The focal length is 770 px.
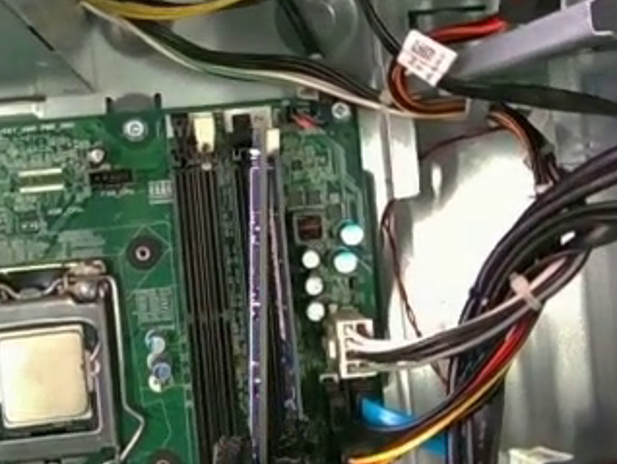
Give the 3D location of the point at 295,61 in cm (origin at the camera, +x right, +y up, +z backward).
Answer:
(-0.5, 6.0, -26.8)

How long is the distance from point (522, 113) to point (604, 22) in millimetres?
122

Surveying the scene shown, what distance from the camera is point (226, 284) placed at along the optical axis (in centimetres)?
26.7

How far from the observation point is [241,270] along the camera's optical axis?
0.876 ft

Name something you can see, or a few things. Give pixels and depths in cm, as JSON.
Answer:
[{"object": "motherboard", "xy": [64, 181], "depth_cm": 26.0}]

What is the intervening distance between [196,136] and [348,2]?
0.078m

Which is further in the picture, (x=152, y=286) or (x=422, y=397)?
(x=422, y=397)

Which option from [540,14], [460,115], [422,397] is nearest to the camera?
[540,14]

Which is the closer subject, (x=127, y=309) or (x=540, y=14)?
(x=540, y=14)

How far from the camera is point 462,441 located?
0.796 feet

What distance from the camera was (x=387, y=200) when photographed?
28.8cm

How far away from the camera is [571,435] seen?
31.7 centimetres

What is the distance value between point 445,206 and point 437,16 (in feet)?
0.233

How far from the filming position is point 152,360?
26.9 cm

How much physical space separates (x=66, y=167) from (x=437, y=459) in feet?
0.561

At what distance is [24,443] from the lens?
259 millimetres

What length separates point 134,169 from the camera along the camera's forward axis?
263 millimetres

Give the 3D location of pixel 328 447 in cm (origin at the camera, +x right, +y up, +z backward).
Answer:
(0.6, -7.5, -27.7)
